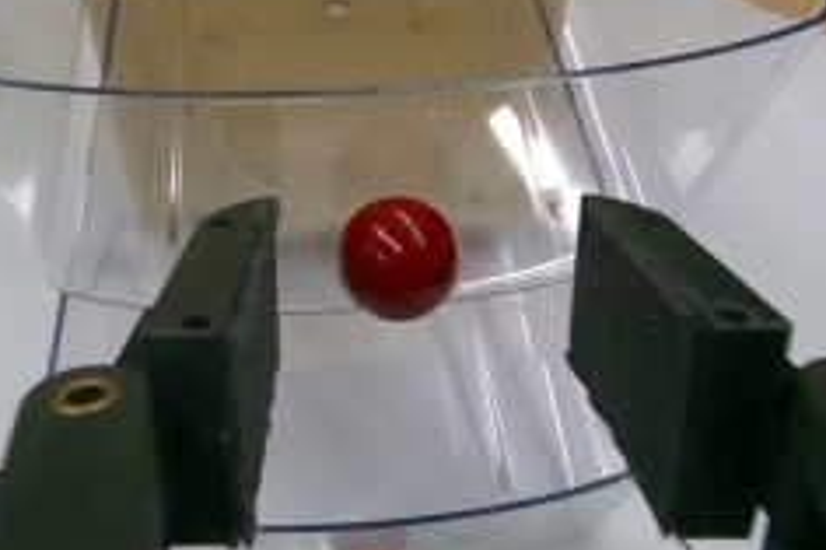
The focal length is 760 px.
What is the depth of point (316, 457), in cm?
20.5
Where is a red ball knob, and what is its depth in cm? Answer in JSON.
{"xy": [393, 257], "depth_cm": 10.8}
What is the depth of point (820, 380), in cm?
6.6
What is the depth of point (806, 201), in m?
0.29
